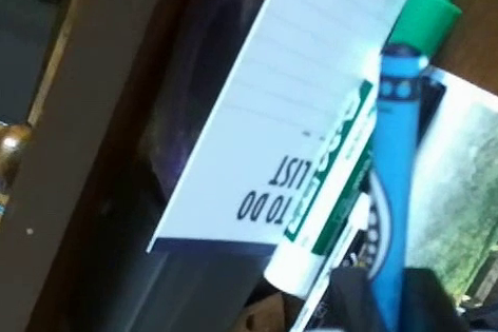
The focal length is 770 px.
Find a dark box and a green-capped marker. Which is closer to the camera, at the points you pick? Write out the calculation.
Dark box: pixel (179, 318), depth ~ 28.8 cm
Green-capped marker: pixel (427, 20), depth ~ 25.6 cm
Depths: 25.6 < 28.8
Closer to the camera: green-capped marker
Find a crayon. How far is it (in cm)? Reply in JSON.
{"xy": [396, 162], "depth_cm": 15.3}
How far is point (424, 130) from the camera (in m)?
0.274
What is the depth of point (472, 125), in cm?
27.5
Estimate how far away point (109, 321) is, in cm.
29.0
